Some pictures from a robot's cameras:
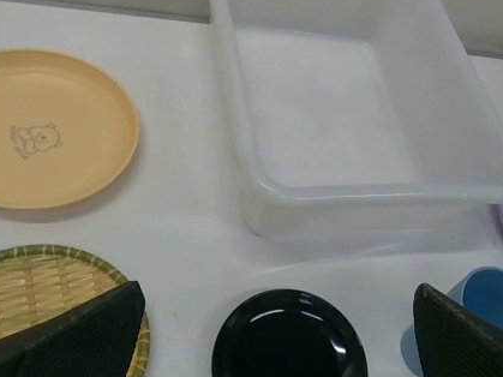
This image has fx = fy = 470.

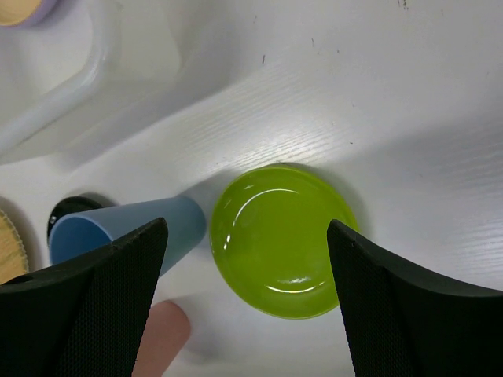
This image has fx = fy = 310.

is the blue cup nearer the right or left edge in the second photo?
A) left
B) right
A

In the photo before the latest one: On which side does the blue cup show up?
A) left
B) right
B

